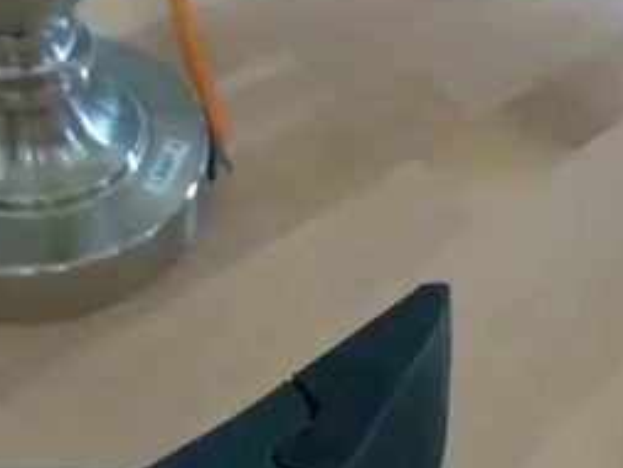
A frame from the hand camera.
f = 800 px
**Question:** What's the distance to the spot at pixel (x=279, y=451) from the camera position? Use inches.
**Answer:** I'd say 2.6 in.

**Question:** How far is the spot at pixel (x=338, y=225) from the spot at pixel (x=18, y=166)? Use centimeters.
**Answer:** It comes to 13.1 cm.

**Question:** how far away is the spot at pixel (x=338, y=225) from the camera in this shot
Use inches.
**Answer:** Roughly 14.5 in from the viewpoint.

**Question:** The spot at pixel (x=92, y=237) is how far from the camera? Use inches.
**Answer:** The camera is 12.2 in from the spot at pixel (x=92, y=237).

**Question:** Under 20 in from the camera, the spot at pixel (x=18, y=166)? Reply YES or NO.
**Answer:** YES

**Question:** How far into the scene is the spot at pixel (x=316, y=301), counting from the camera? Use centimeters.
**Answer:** 34.3 cm from the camera.

